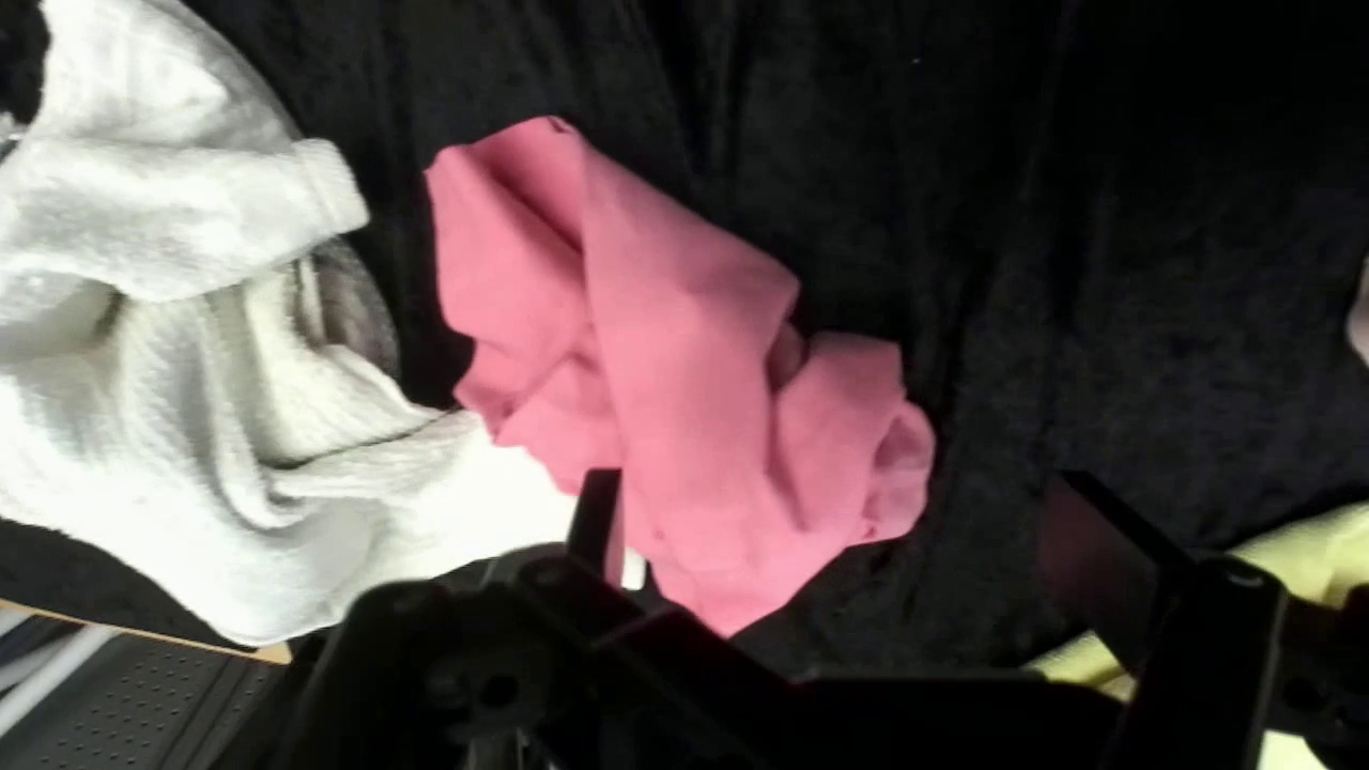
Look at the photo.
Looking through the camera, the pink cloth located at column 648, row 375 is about twenty-five centimetres away.
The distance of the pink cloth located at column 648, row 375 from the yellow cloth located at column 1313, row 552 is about twenty-five centimetres.
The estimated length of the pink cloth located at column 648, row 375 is nineteen centimetres.
